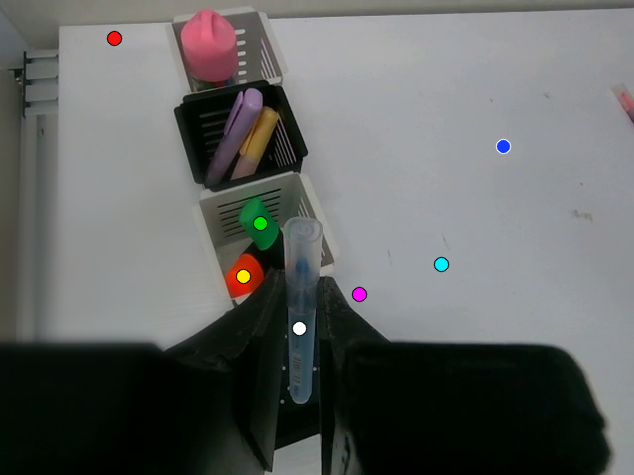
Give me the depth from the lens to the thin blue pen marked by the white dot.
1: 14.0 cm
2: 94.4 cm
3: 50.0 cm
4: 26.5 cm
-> 1: 14.0 cm
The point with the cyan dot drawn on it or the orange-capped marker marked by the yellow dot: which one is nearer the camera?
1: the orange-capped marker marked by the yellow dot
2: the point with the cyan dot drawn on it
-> 1: the orange-capped marker marked by the yellow dot
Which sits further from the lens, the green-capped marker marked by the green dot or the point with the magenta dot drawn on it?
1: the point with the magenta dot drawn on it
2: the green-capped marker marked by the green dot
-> 1: the point with the magenta dot drawn on it
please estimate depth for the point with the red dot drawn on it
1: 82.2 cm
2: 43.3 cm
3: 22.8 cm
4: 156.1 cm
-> 2: 43.3 cm
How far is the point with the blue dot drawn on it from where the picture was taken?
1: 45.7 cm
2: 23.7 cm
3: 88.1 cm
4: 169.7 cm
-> 1: 45.7 cm
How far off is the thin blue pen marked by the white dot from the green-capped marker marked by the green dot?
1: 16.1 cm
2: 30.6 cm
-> 1: 16.1 cm
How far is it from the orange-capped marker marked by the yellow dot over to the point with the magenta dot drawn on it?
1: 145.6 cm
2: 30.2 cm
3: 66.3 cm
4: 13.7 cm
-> 4: 13.7 cm
